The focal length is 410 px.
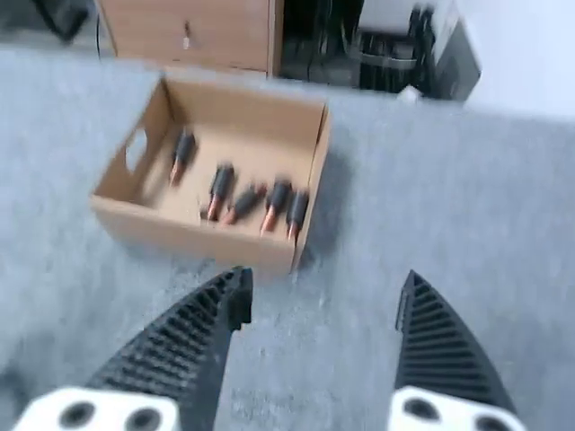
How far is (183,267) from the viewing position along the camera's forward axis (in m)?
0.387

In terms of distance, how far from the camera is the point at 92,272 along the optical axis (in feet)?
1.250

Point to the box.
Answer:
(310, 122)

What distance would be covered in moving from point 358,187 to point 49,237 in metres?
0.316

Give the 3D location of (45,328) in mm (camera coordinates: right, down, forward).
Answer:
(-205, 102, 355)

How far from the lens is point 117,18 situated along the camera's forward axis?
3.798 ft

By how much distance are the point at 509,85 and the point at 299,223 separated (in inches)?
25.45

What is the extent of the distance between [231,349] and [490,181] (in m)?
0.322

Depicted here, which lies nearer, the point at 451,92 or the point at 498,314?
the point at 498,314

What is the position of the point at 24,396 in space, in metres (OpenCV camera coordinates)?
(-0.207, 0.150, 0.328)

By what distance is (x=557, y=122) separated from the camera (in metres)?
0.485

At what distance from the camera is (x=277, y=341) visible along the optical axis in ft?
1.167

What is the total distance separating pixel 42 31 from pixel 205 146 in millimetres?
1415

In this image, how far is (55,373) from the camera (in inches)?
13.31

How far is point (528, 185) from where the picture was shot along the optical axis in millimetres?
440

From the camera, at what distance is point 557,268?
1.305 feet

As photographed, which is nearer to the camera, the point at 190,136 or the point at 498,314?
the point at 498,314

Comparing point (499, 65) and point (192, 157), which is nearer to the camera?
point (192, 157)
